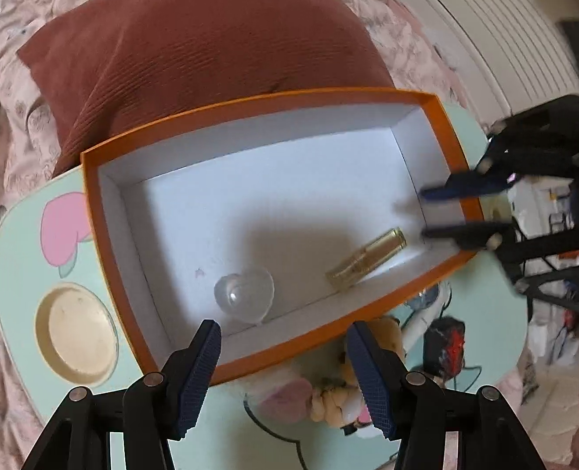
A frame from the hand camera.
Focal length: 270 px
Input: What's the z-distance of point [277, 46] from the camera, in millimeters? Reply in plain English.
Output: Looking through the camera, point [277, 46] is about 138 mm away.
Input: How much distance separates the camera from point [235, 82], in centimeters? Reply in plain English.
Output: Measured from the camera, point [235, 82] is 14.0 cm away.
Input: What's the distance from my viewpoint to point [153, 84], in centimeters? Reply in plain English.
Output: Point [153, 84] has a depth from the camera of 12.0 cm.
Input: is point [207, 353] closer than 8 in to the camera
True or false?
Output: True.
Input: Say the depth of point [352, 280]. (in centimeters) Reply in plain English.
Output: Seen from the camera, point [352, 280] lies at a depth of 18.6 cm.
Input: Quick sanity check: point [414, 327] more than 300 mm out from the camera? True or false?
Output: False.
